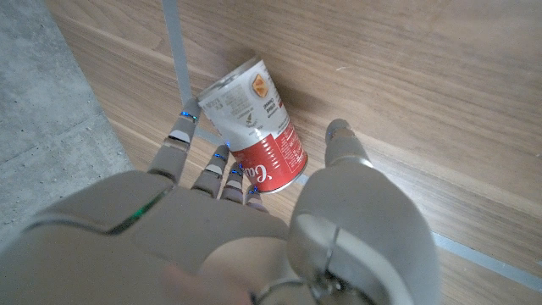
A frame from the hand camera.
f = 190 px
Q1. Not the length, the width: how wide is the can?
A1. Something like 0.057 m.

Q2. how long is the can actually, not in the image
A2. 0.101 m, roughly.

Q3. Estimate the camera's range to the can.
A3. The can sits about 0.145 m away.

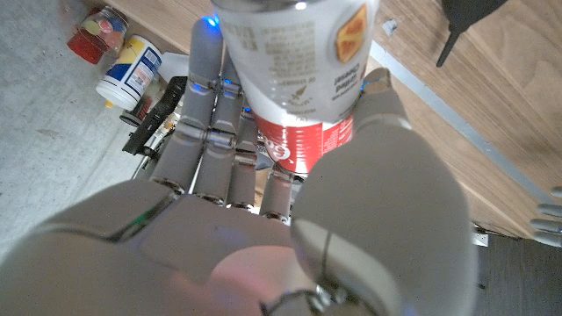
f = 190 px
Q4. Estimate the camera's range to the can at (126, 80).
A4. The can at (126, 80) sits about 0.605 m away.

